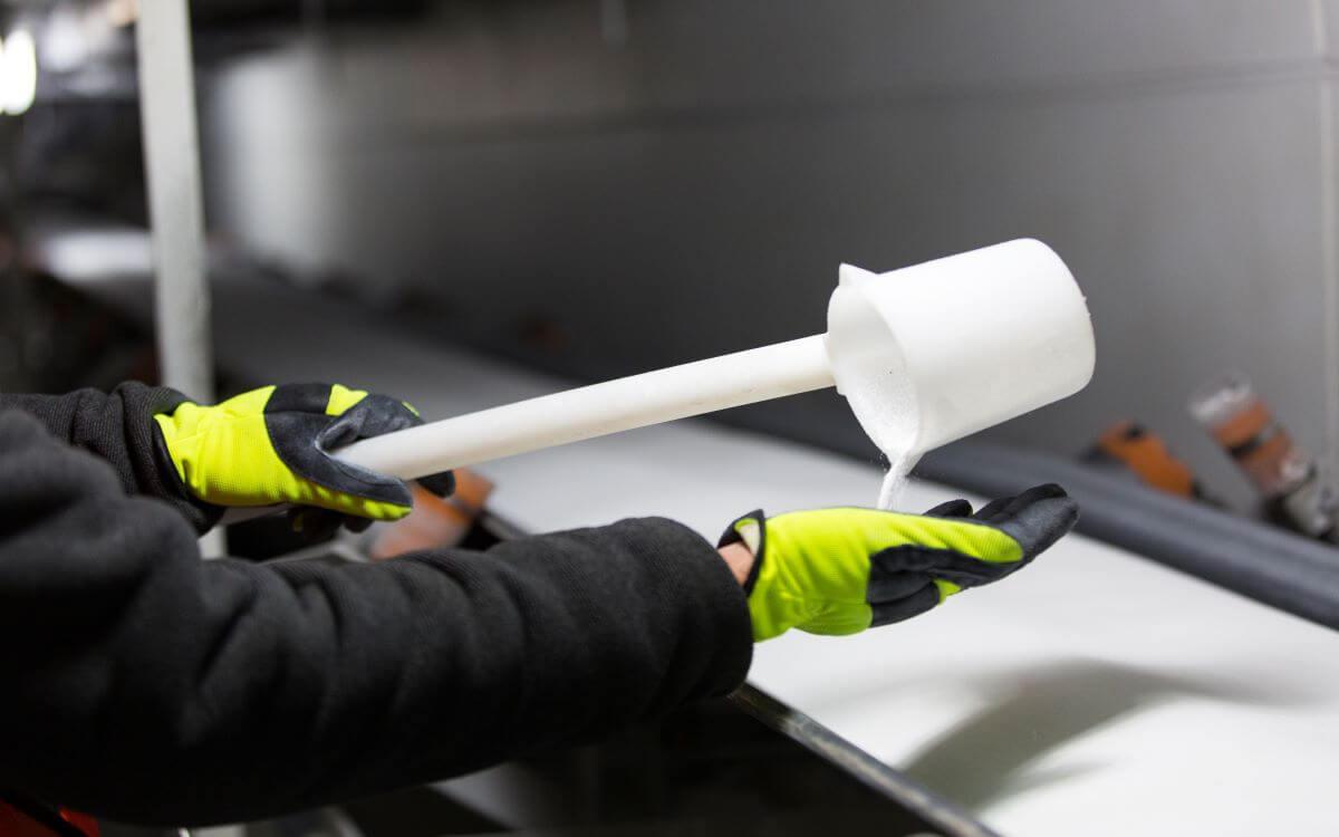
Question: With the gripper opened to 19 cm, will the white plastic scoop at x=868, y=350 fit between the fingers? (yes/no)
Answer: Yes.

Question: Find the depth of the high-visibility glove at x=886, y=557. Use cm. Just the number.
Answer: 105.8

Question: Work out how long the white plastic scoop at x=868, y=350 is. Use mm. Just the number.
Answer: 451

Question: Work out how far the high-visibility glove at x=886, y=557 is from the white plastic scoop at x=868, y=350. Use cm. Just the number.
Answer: 13.2

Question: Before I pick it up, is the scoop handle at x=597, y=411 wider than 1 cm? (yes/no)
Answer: Yes.

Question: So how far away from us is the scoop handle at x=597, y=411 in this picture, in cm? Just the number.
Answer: 113.6

